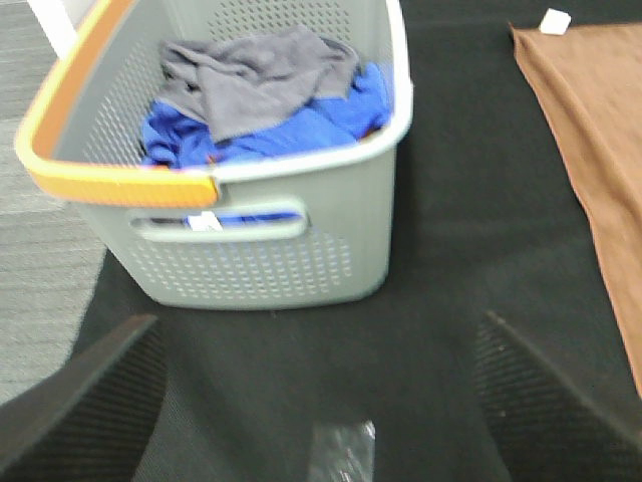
- I need to know which is nearer the camera, the surface at (298, 201) or the surface at (538, 298). Answer in a sentence.
- Of the surface at (538, 298) and the surface at (298, 201), the one nearer the lens is the surface at (298, 201).
- Depth reading at the surface at (242, 253)? Answer in a sentence.
- Looking through the camera, the surface at (242, 253) is about 0.361 meters away.
- Estimate the distance from the camera to the surface at (500, 268). Answer in a sentence.
- Measured from the camera, the surface at (500, 268) is 0.445 meters away.
